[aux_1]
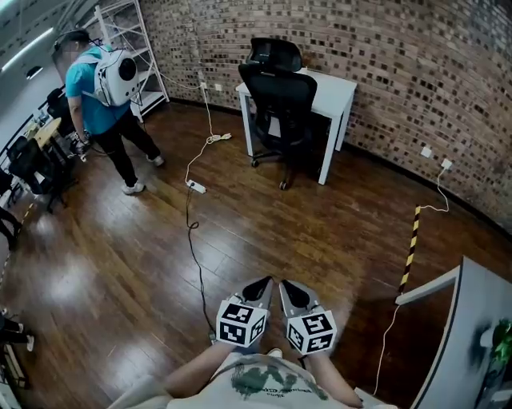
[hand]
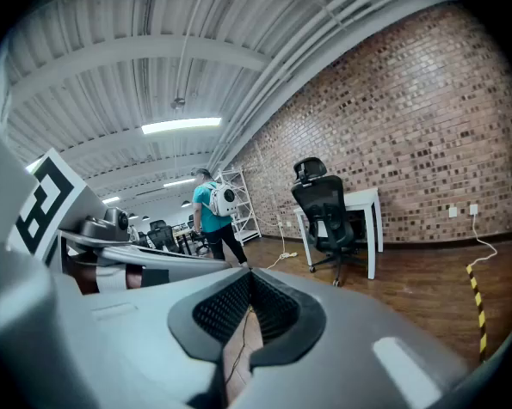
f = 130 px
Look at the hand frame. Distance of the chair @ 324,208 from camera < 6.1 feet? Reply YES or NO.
YES.
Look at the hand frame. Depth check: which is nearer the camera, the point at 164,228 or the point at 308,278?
The point at 308,278.
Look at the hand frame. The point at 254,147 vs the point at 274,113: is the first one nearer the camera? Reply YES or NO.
NO.
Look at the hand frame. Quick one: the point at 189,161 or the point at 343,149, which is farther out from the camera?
The point at 189,161.
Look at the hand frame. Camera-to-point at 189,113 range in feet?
6.5 feet.
